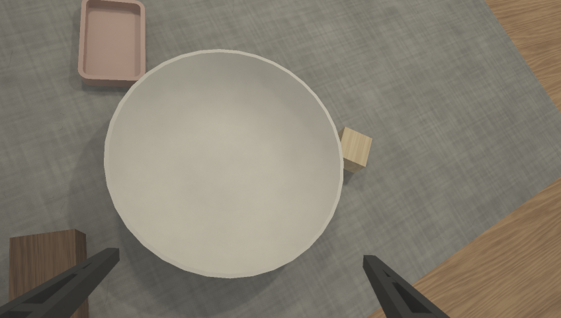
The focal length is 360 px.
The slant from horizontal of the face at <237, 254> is 43 deg.
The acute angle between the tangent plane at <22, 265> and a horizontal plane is 0 deg.
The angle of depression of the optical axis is 66 deg.
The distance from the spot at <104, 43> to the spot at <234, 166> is 15.9 cm.
